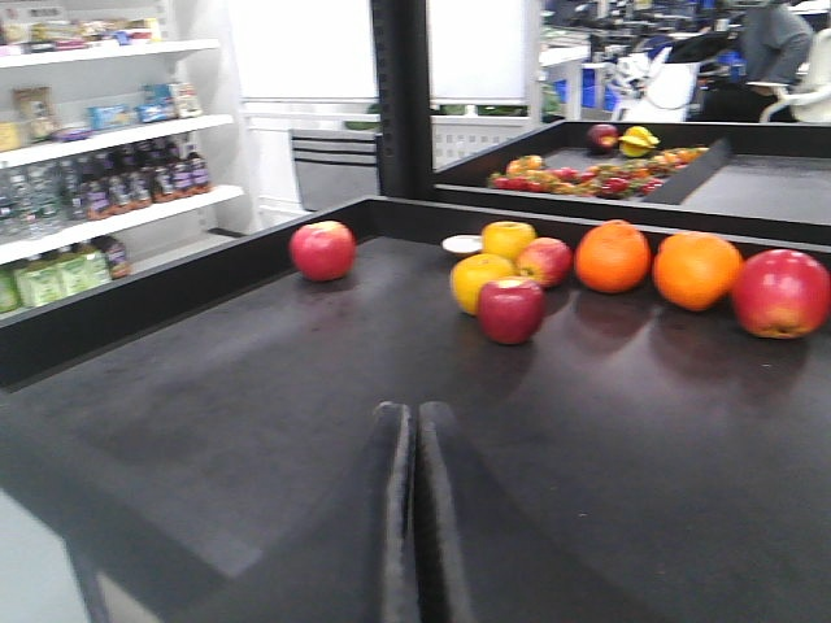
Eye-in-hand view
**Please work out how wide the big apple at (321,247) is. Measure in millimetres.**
Approx. 96 mm.

